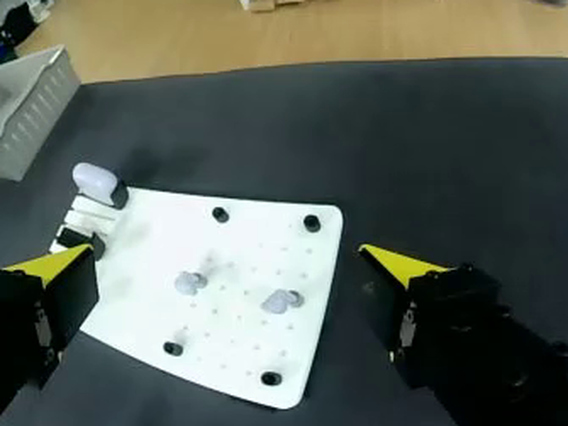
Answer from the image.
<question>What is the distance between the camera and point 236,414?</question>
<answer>Roughly 23.3 centimetres</answer>
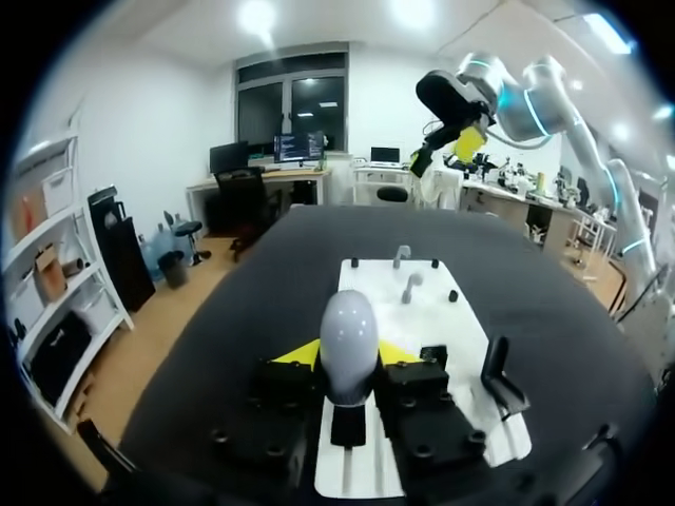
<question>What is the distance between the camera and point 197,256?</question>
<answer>Roughly 192.3 centimetres</answer>
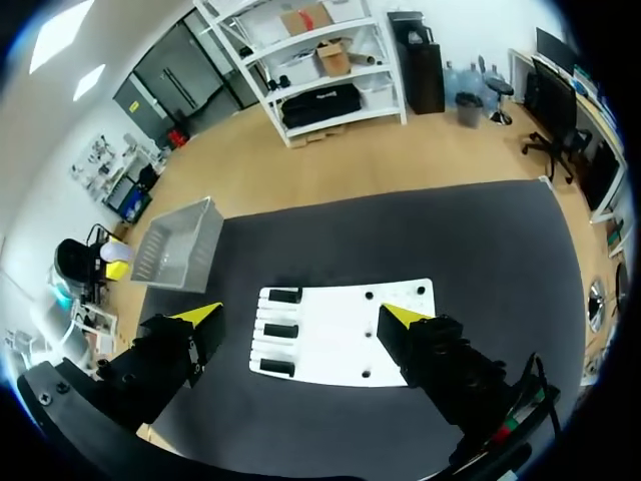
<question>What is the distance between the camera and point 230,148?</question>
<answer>Roughly 250.6 centimetres</answer>
